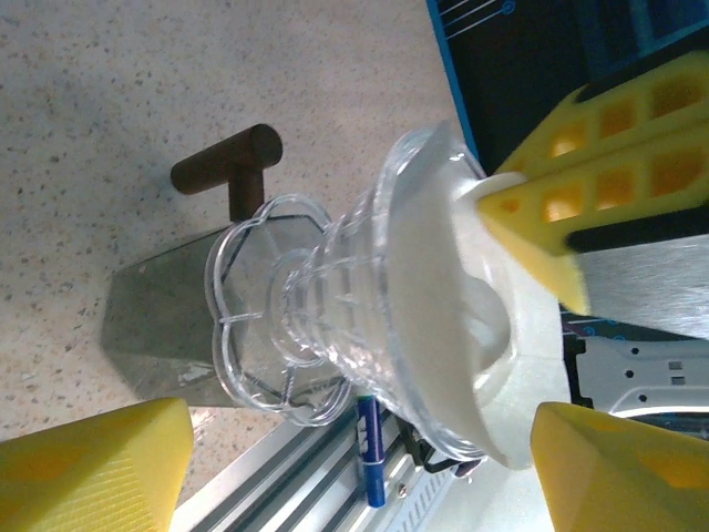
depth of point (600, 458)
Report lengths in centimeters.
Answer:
6.8 centimeters
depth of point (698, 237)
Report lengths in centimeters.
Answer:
7.6 centimeters
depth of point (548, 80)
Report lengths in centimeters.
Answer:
61.2 centimeters
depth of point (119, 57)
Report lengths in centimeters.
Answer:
24.1 centimeters
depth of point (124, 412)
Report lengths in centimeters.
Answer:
8.2 centimeters
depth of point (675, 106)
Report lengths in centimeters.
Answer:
9.5 centimeters
